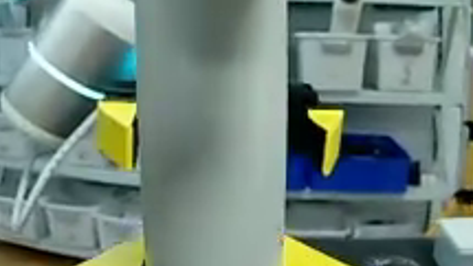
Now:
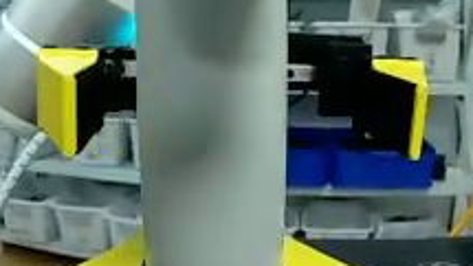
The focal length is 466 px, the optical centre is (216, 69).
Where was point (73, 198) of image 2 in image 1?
[63, 198]
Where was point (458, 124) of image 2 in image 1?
[435, 132]
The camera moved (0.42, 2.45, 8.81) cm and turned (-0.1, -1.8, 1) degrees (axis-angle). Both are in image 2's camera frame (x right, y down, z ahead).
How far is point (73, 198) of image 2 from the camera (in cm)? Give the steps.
In image 1: (63, 198)
Lens distortion: too large to triangulate
Estimated depth ≈ 216.1 cm
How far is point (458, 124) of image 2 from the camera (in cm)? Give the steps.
In image 1: (435, 132)
Lens distortion: too large to triangulate
Estimated depth ≈ 210.2 cm
